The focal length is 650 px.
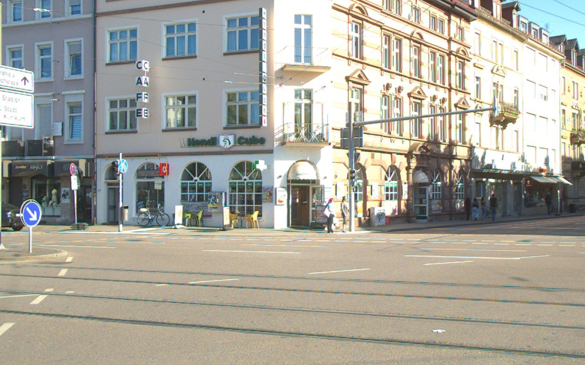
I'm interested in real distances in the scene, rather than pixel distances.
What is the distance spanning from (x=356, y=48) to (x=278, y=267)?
25755 mm

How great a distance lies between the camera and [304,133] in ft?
109

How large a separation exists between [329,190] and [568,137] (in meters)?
43.4

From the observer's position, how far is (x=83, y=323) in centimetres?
771

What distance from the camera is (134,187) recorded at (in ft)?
122

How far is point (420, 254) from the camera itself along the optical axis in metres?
16.1

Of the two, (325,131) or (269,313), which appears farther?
(325,131)

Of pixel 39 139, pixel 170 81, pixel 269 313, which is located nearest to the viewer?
pixel 269 313

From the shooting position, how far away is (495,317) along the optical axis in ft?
25.5

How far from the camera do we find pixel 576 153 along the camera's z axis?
70.5 meters

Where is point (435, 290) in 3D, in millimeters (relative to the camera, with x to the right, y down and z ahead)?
(2213, 1599, 9914)

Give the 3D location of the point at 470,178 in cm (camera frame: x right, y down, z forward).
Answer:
(1346, -26, 4833)

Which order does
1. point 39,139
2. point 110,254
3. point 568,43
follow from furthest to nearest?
point 568,43 > point 39,139 > point 110,254

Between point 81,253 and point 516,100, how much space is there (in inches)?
1871

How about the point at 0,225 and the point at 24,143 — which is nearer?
the point at 0,225

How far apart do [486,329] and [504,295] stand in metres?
2.36

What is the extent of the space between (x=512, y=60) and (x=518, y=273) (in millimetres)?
47294

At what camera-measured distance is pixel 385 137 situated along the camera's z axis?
39.1m

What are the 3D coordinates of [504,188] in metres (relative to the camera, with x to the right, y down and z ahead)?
(17.89, 0.48, 54.04)

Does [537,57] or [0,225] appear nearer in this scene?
[0,225]

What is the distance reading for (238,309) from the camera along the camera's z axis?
859 cm

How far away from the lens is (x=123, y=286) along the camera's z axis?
1074 cm

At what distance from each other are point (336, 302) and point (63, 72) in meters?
34.3
